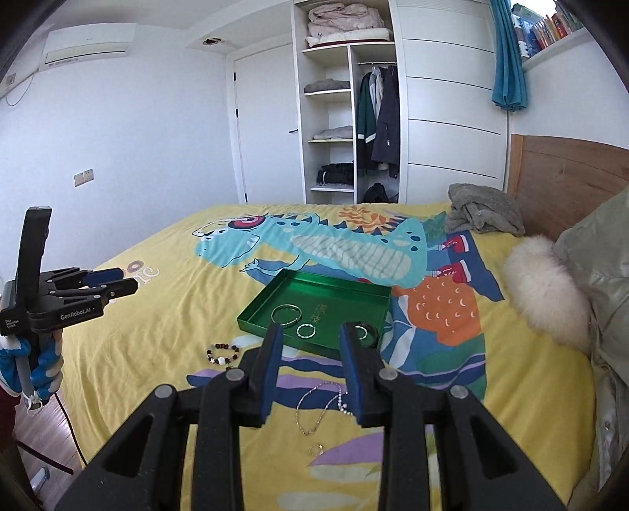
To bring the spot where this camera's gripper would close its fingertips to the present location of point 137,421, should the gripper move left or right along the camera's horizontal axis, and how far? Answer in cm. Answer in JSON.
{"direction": "left", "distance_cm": 5.3}

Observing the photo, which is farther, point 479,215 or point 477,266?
point 479,215

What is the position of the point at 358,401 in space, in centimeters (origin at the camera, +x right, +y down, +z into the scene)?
(1.5, 4.3, 6.6)

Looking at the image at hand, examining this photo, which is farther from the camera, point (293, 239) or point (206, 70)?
point (206, 70)

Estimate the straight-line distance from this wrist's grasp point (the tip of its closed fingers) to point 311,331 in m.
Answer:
0.39

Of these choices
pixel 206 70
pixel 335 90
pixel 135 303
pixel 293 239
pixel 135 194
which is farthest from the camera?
pixel 206 70

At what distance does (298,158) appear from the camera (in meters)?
2.24

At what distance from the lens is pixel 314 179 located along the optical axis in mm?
1857

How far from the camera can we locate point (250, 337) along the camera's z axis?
0.49 metres

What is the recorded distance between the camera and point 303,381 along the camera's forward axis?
0.39 metres

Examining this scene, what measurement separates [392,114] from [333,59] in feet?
2.57

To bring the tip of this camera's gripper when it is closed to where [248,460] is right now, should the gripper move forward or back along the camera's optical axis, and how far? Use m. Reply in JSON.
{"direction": "forward", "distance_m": 0.133}

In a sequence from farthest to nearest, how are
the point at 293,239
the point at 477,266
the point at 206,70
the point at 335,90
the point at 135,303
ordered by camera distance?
the point at 206,70
the point at 335,90
the point at 293,239
the point at 135,303
the point at 477,266

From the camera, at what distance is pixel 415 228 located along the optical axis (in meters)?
0.93

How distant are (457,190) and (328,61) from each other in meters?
1.60

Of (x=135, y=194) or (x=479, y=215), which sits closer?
(x=479, y=215)

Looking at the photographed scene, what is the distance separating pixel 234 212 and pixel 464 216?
118.7 centimetres

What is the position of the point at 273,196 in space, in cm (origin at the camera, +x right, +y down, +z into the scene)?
(-42.0, -74.9, 257.6)

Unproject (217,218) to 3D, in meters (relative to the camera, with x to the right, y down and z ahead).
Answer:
(-0.521, -0.255, 1.261)

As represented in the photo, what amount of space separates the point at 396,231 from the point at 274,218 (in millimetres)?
566

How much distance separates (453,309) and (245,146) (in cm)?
262.3

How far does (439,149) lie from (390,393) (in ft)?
5.28

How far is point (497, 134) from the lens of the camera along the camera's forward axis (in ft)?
3.29

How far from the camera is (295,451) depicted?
27.8 cm

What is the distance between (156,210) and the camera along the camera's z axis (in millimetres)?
1780

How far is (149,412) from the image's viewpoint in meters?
0.05

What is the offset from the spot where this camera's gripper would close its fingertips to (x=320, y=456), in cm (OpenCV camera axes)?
(1.3, 24.0, 13.8)
